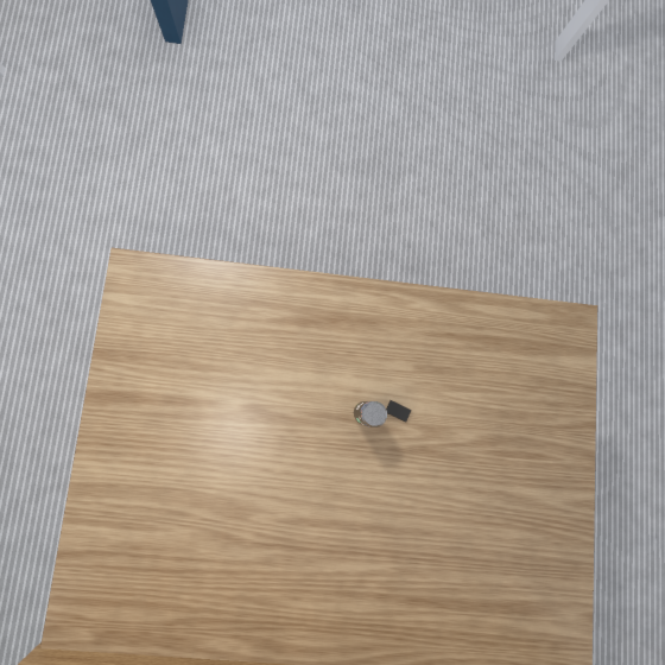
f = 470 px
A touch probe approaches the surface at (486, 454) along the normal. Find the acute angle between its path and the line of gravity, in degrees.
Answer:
0
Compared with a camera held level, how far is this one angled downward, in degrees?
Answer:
81
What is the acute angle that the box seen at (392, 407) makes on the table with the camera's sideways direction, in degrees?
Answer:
25
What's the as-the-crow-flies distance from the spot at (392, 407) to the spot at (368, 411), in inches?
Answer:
6
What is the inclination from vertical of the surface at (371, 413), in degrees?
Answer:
89
